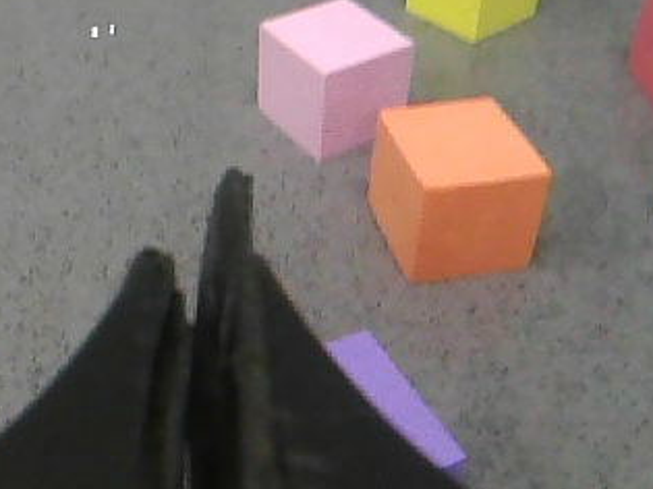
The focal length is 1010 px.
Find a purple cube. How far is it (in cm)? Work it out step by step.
Position in the image: (359, 353)
Edge pixels: (345, 336), (455, 474)
Span in pixels = √((455 − 345)² + (474 − 336)²) = 176 px
Actual span ≈ 6.0 cm
Depth = focal length × actual span ÷ span in pixels = 1010 × 6.0 ÷ 176 = 34.4 cm
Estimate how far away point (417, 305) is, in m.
0.463
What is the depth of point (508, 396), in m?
0.422
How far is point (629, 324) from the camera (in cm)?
45.5
